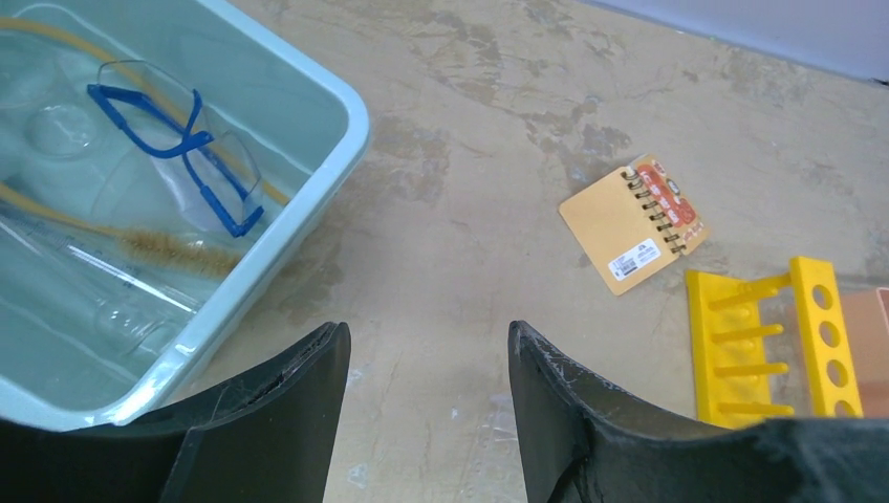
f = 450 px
1. How much distance separates the camera from the tan spiral notebook @ (631,217)? I need it in cm. No need to be exact. Just the number.
44
2. Please report the left/right offset of the tan spiral notebook @ (631,217) from the gripper. I need it in cm. No need to be exact.
18 right
3. Would the gripper have to move left or right to meet the yellow rack @ (733,369)?
right
4. How much approach distance remains between the fingertips and the yellow rack @ (733,369)? I need it in cm. No need to be exact. Just the number.
12
